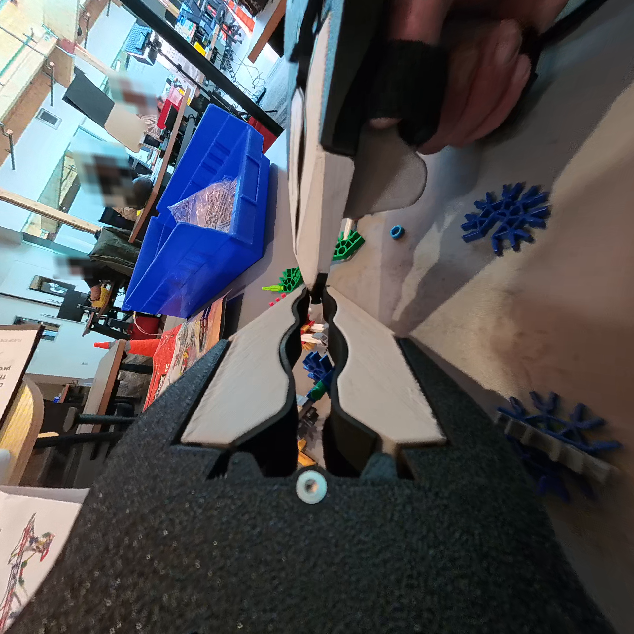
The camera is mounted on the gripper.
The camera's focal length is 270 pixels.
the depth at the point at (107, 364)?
It's about 160.1 centimeters away.

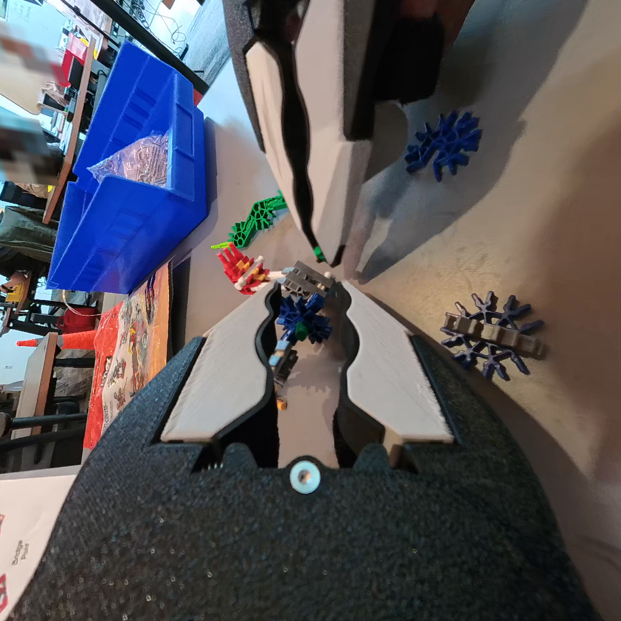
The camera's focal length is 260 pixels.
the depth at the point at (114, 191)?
It's about 25.5 centimeters away.

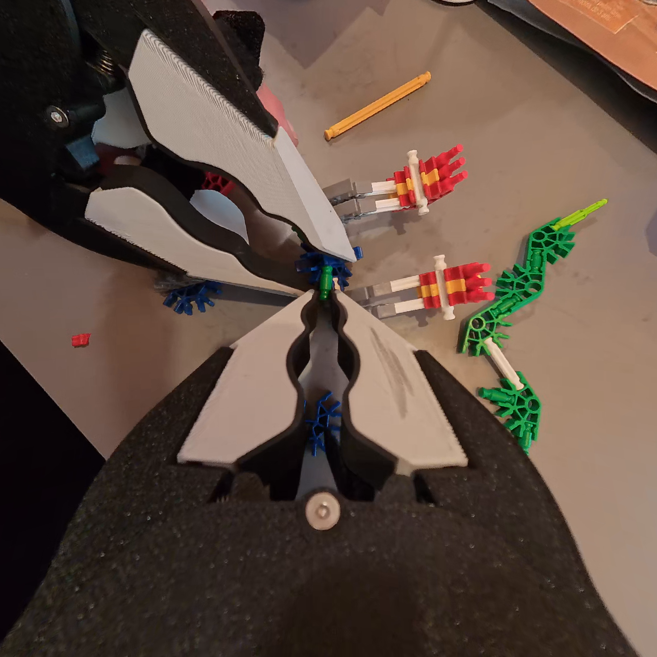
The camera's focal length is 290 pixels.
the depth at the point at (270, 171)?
It's about 10.3 centimeters away.

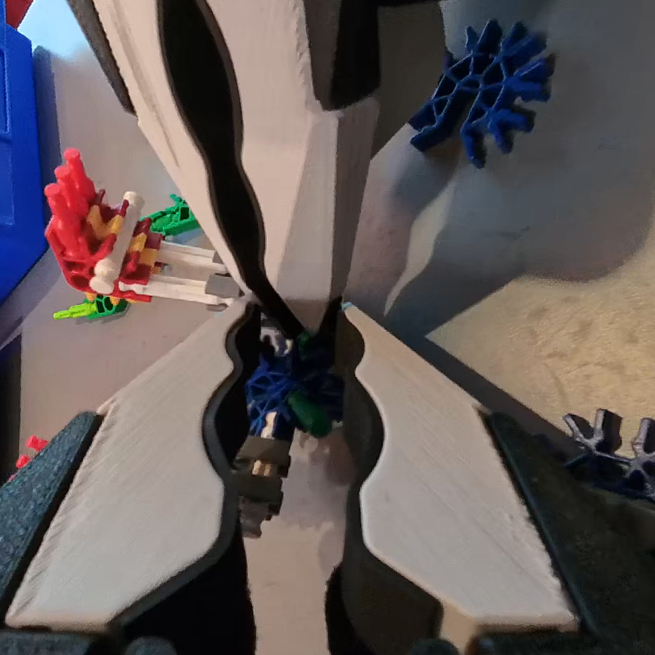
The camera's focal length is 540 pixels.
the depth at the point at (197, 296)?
It's about 15.3 centimeters away.

